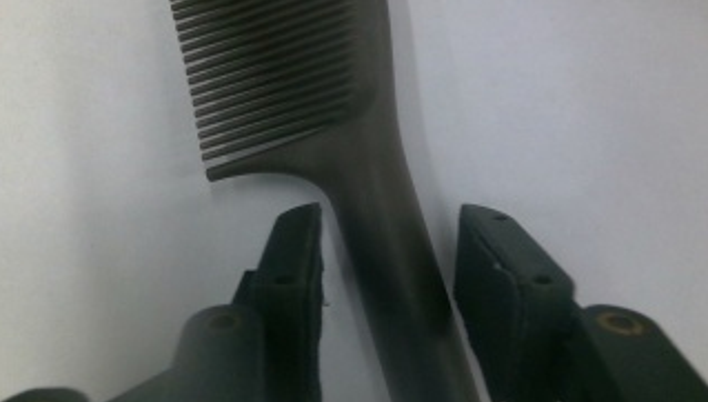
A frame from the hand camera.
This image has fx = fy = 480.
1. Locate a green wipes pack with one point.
green wipes pack not found
